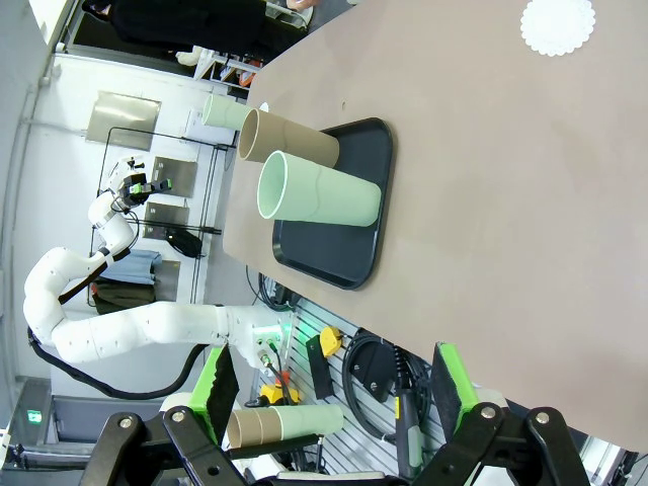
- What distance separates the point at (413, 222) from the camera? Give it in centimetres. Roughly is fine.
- Roughly 46 centimetres.
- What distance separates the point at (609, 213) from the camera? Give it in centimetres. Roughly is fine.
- Roughly 25 centimetres.
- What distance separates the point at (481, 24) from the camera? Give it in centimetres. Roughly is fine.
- Roughly 38 centimetres.
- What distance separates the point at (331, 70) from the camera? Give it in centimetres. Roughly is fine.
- Roughly 68 centimetres.
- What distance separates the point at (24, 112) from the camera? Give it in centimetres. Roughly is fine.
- Roughly 269 centimetres.
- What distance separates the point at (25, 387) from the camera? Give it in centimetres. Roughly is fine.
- Roughly 325 centimetres.
